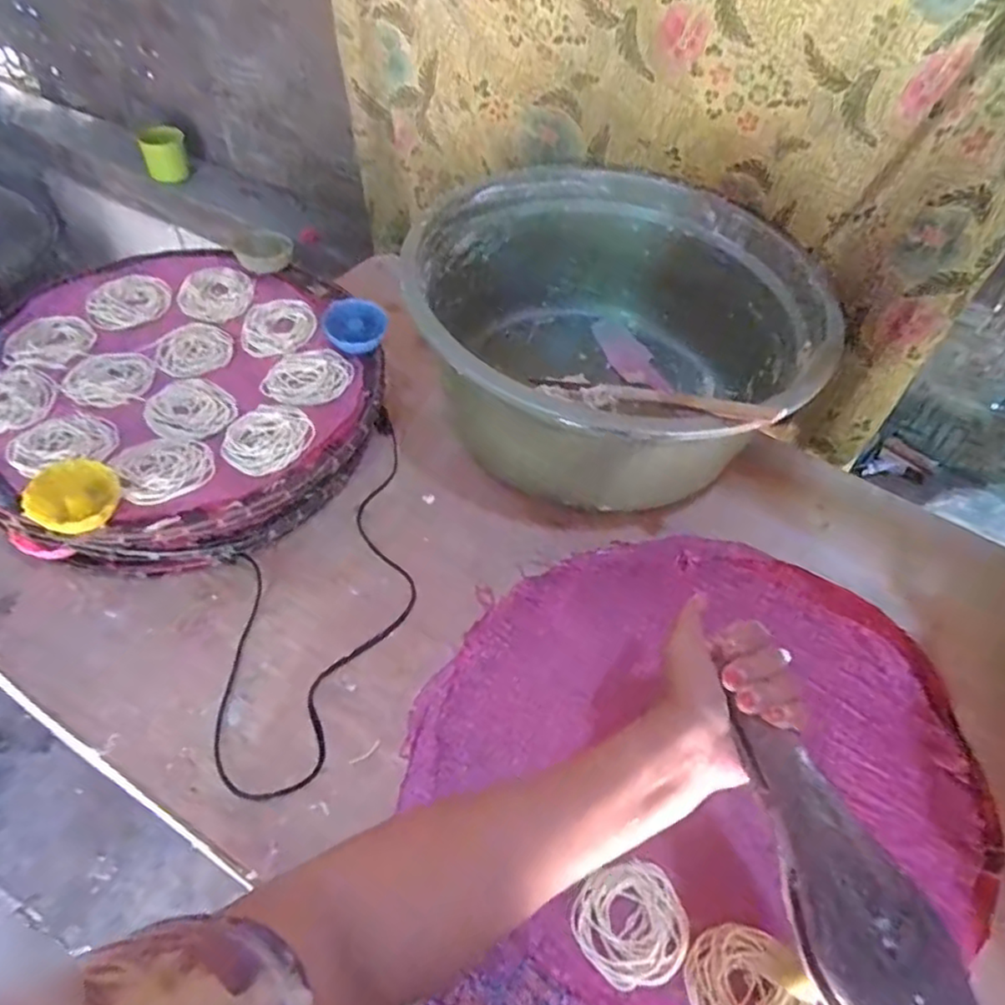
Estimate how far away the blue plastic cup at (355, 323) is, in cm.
63.8
